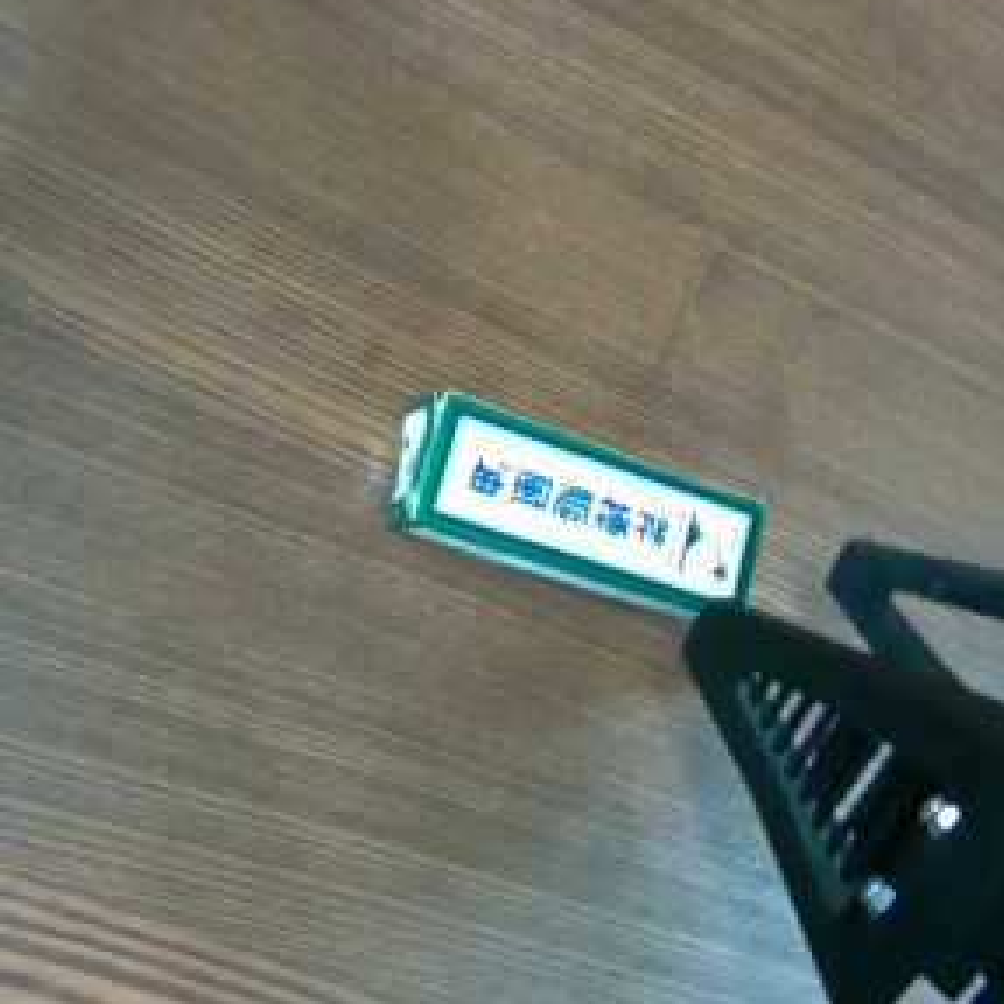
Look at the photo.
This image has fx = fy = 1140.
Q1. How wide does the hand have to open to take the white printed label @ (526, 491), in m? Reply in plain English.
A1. My estimate is 0.024 m.

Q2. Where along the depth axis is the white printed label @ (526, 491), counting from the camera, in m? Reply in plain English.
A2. Approximately 0.272 m.

